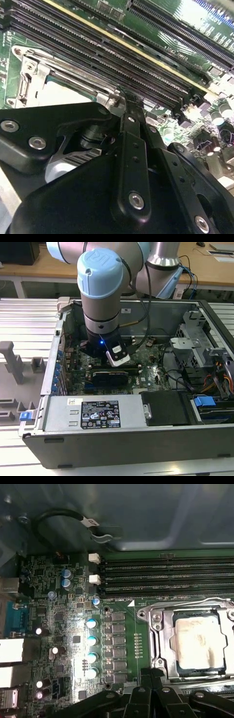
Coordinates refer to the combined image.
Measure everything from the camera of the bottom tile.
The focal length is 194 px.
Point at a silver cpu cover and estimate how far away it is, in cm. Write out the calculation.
Pixel: (162, 641)
Edge pixels: (193, 602), (201, 686)
Apparent span = sqrt((201 - 193)^2 + (686 - 602)^2) = 84 px
Real span: about 7.3 cm
Distance = focal length * real span / apparent span = 194 * 7.3 / 84 = 16.9 cm
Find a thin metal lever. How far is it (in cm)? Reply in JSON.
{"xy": [197, 601], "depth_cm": 17.9}
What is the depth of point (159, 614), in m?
0.172
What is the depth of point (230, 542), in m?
0.187
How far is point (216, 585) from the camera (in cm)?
18.4
